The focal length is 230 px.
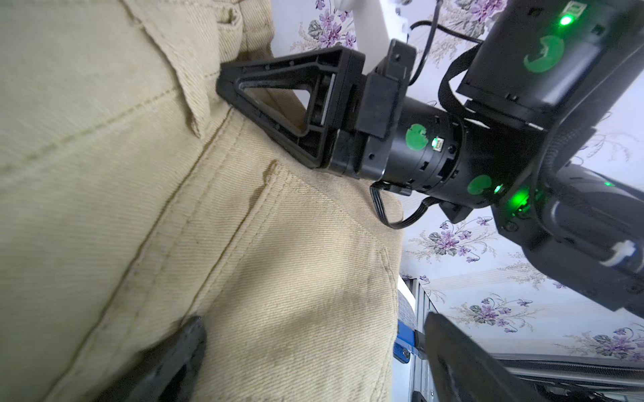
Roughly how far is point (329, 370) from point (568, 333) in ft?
2.23

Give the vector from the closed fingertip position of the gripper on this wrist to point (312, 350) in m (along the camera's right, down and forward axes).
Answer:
(-0.003, 0.018, 0.013)

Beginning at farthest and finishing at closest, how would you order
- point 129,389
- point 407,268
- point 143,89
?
1. point 407,268
2. point 143,89
3. point 129,389

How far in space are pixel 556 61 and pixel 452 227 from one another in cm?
41.0

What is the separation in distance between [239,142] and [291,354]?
10.6cm

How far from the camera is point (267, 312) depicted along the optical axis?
0.340 ft

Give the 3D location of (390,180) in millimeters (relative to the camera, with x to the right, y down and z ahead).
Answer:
(49, -12, 152)

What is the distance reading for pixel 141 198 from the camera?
3.27 inches

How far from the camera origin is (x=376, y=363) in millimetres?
137

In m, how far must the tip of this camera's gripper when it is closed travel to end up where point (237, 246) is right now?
0.05

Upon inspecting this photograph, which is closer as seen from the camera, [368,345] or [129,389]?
[129,389]

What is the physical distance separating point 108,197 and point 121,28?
0.05 metres

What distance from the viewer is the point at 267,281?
0.11 m

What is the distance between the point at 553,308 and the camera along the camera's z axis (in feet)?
1.54

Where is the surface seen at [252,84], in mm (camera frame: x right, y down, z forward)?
(-41, -66, 141)

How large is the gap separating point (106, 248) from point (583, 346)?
32.05 inches

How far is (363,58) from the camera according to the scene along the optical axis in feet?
0.42

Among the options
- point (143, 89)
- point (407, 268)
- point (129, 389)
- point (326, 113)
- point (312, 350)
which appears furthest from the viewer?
point (407, 268)

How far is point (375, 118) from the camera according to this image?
11.5 centimetres

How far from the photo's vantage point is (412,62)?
0.377ft

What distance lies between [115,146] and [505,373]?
13.6 cm

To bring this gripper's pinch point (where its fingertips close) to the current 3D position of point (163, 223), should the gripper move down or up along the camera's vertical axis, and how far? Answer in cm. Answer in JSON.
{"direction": "up", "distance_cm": 4.1}

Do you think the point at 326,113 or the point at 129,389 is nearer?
the point at 129,389

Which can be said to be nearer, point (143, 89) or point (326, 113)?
point (143, 89)

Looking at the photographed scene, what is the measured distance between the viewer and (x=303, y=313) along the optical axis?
0.380 ft

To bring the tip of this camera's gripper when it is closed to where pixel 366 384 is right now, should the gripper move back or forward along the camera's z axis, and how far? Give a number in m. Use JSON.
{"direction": "forward", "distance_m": 0.030}

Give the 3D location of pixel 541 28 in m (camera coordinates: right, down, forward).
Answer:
(0.108, -0.077, 0.109)
